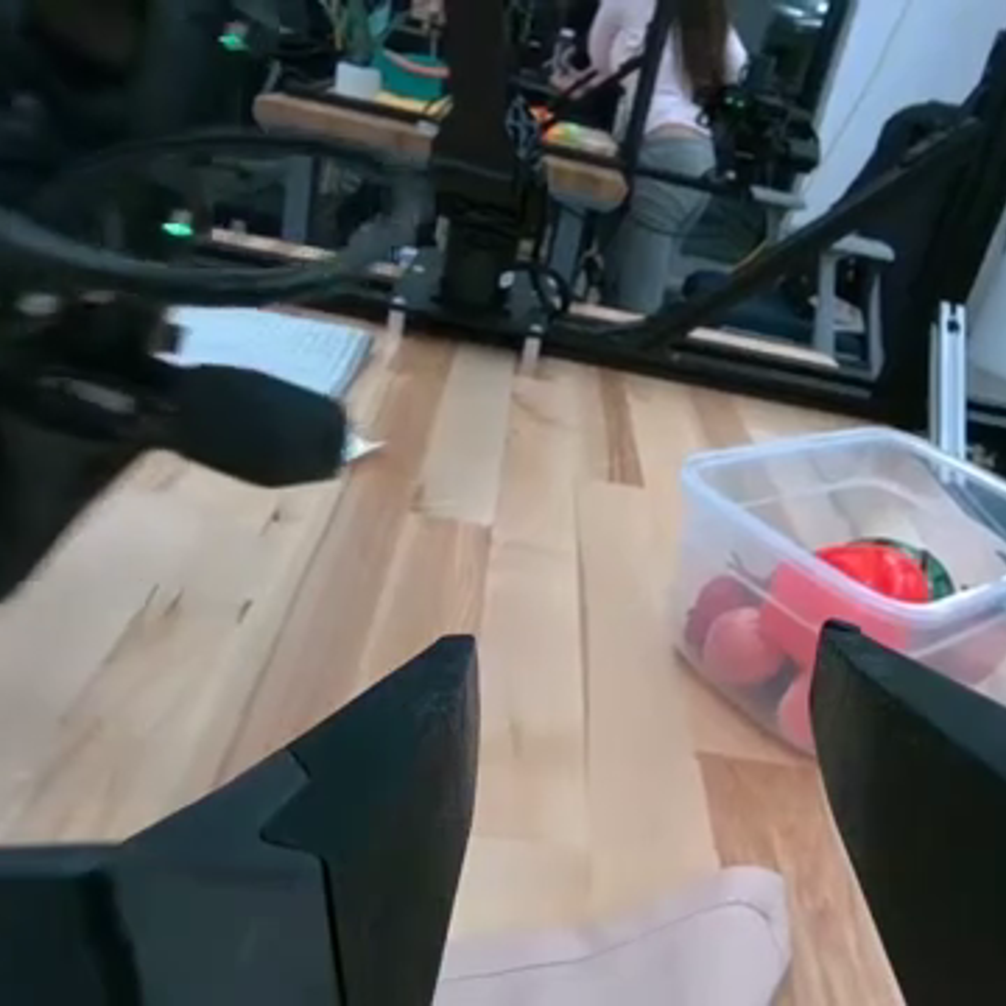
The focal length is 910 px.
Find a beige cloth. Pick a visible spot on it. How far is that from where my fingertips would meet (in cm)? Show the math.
Where the fingertips would meet: pixel (641, 670), depth ≈ 11.0 cm
Beige cloth: pixel (700, 951), depth ≈ 26.6 cm
Ahead = object depth − fingertip depth = 26.6 − 11.0 = 15.6 cm
Right of the fingertips ≈ 3.2 cm
Down from the fingertips ≈ 11.1 cm
Straight-line distance = √(ahead² + right² + down²) = √(15.6² + 3.2² + 11.1²) = 19.4 cm
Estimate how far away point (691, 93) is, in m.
2.093
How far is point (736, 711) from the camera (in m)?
0.373
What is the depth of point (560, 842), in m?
0.293
